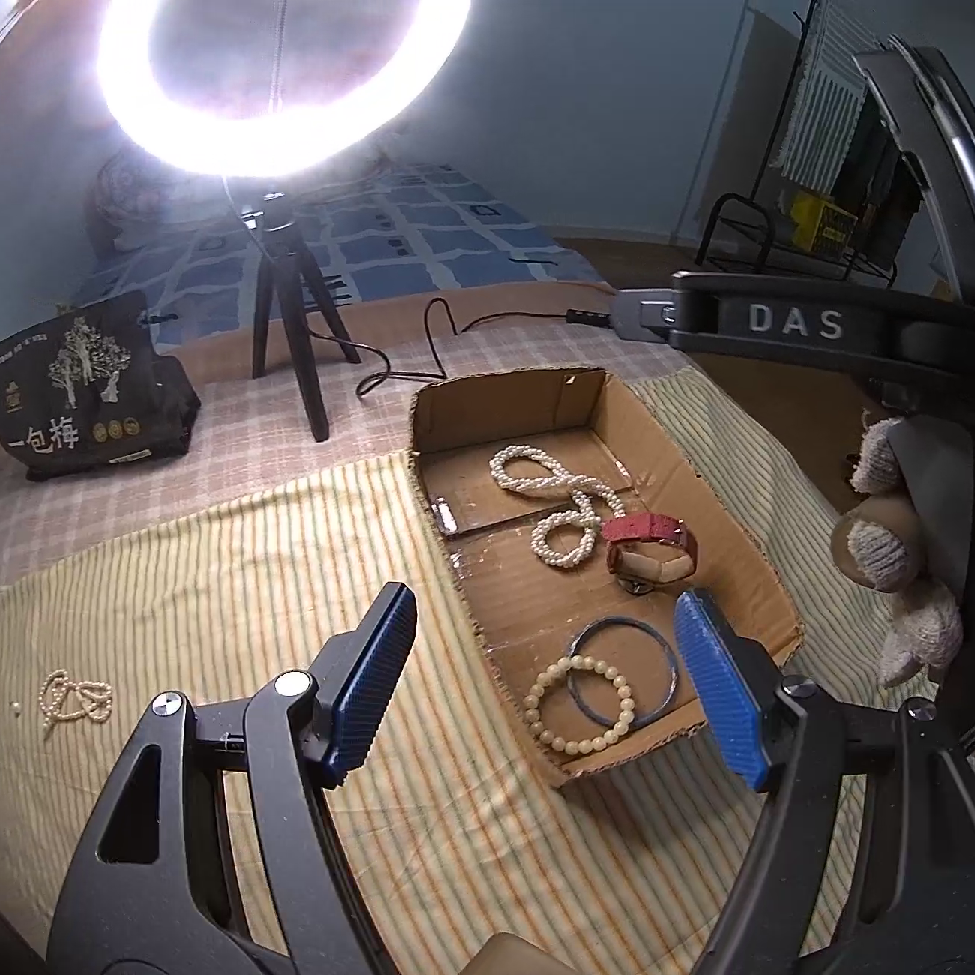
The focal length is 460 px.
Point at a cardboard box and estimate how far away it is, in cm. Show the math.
Pixel: (529, 607)
Edge pixels: (465, 599), (714, 495)
Apparent size = √((714 − 465)² + (599 − 495)²) = 270 px
Real size ≈ 17.3 cm
Distance from the camera = focal length × real size / apparent size = 460 × 17.3 / 270 = 29.5 cm
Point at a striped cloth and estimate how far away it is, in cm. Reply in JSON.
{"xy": [591, 868], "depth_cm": 17.4}
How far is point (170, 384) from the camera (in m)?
0.281
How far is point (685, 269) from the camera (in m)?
1.712
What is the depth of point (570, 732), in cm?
22.1
